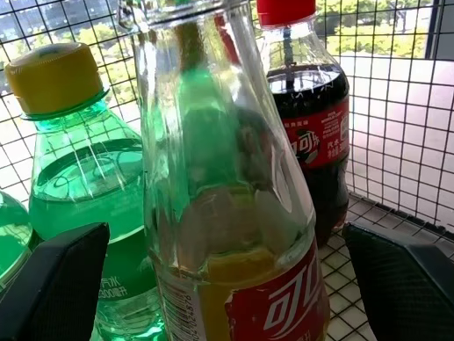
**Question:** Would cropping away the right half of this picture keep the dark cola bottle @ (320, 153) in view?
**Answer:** no

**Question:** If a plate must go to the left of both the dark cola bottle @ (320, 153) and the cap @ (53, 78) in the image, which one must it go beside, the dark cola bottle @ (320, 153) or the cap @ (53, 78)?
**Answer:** the cap

